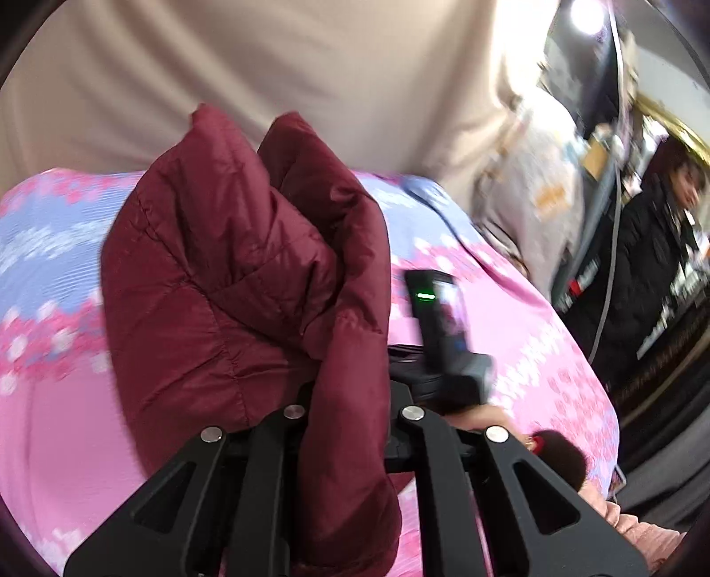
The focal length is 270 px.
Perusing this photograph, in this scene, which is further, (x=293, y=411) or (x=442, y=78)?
(x=442, y=78)

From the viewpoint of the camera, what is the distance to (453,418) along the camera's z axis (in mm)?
156

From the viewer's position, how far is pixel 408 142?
0.602m

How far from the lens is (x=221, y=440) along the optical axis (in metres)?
0.062

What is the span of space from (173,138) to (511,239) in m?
0.782

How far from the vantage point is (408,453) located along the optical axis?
0.219ft

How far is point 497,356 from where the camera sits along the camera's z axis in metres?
0.404

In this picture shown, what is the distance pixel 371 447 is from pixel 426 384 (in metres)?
0.108

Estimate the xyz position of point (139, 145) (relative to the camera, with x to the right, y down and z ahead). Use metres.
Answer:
(-0.369, -0.251, 0.312)

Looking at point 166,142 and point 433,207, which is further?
point 433,207

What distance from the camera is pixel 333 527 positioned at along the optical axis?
0.052m

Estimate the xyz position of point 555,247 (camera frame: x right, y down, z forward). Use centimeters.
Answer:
(53.8, -11.8, 58.4)

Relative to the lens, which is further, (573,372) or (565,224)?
(565,224)

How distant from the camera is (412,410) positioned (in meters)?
0.079

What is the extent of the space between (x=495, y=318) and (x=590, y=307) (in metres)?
0.550

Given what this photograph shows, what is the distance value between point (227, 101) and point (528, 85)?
2.682 ft

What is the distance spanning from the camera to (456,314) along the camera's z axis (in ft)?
0.570
